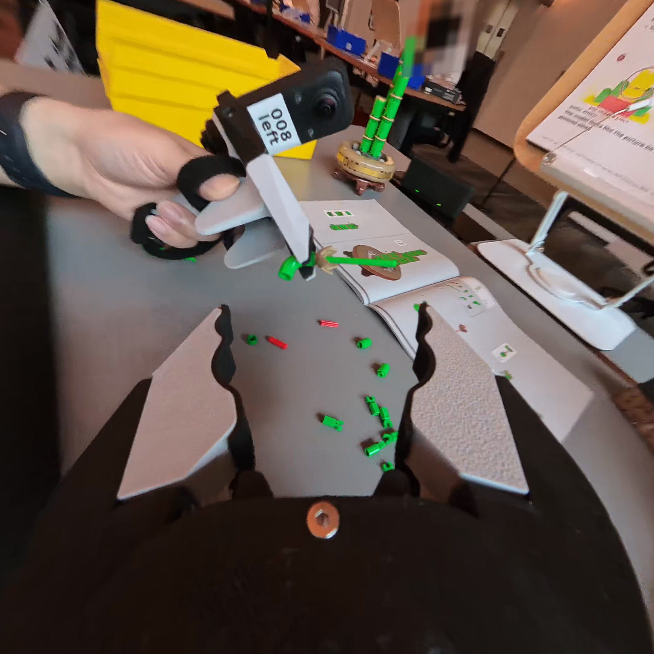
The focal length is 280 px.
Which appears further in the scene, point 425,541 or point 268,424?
point 268,424

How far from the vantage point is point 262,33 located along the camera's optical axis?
315.6 centimetres

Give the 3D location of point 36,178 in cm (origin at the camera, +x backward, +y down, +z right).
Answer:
(-17.9, -9.6, -18.6)

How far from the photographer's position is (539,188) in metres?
3.688

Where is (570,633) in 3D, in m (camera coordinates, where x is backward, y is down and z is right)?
(-0.039, 0.042, 0.034)

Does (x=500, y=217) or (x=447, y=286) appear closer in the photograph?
(x=447, y=286)

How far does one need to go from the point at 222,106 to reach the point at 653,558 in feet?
1.344

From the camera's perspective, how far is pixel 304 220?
148 mm

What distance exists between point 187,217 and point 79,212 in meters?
0.144

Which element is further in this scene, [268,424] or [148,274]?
[148,274]

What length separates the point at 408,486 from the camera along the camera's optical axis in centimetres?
5.8

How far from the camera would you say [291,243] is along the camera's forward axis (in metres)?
0.140

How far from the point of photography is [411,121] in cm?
214.0

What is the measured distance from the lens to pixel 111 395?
16.3 cm

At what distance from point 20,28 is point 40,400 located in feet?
6.671

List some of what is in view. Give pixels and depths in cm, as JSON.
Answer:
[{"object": "green rod assy", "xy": [312, 261], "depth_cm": 14.4}, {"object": "booklet", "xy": [395, 226], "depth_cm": 41.6}, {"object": "table", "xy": [104, 317], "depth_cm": 19.4}]

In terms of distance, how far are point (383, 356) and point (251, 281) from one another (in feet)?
0.454

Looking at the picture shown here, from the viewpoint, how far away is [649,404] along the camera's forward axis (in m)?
0.269
